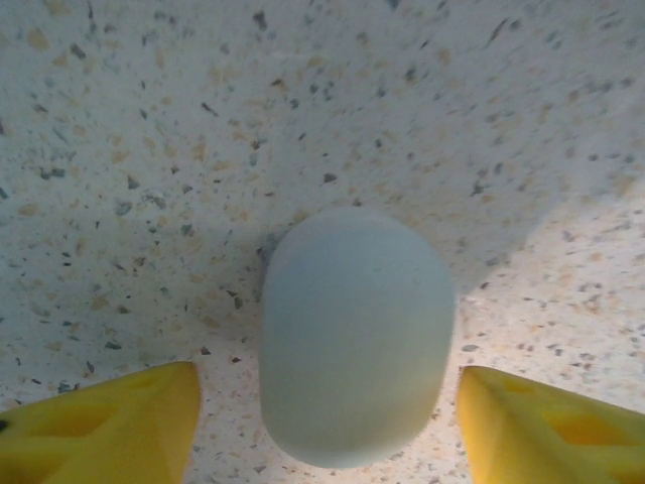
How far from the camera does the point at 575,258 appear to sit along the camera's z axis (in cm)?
10.8

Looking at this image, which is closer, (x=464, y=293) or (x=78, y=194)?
(x=78, y=194)

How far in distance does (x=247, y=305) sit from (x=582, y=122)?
9.4 cm

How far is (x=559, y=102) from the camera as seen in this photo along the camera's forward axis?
0.304 ft

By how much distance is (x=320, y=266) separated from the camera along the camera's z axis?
0.074 meters

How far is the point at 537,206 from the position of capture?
0.101 metres

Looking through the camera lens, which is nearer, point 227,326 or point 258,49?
point 258,49

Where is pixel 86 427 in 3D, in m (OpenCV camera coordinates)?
(-0.042, 0.033, 0.070)

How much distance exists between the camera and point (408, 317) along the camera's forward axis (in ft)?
0.247

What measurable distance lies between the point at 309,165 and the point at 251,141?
0.046 feet

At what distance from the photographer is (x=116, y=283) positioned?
94mm

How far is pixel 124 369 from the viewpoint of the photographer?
0.337 feet

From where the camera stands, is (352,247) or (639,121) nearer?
(352,247)

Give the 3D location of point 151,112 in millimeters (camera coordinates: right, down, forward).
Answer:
(-36, -27, 83)

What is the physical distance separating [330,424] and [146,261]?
56mm

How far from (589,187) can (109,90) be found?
116mm

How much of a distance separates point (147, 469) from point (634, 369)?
0.143 m

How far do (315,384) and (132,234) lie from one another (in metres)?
0.054

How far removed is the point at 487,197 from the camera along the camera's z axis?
0.098 m

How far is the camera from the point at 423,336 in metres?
0.077

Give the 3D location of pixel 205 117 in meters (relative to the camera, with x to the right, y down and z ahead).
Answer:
(-0.025, -0.027, 0.084)
